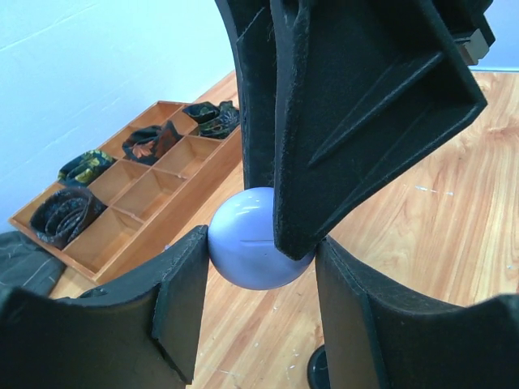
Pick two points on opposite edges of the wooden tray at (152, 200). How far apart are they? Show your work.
Actual span ≈ 26.3 cm
Edge pixels: (57, 257), (206, 138)
Span in the image = √((206 - 57)² + (257 - 138)²) = 191 px
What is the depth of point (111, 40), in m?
0.577
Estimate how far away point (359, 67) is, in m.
0.093
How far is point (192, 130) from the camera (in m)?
0.525
